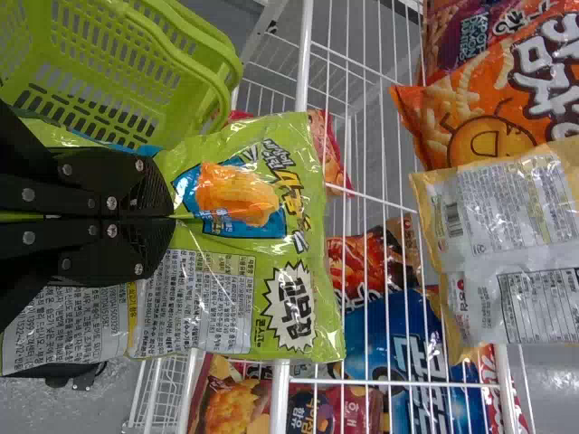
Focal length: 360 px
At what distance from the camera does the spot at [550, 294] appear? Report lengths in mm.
Depth: 272 millimetres.
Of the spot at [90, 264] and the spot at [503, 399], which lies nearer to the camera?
Looks like the spot at [90, 264].
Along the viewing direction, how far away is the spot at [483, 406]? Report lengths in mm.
The camera is 345 millimetres from the spot at [483, 406].
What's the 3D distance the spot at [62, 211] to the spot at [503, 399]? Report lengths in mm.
I'd say 405 millimetres.
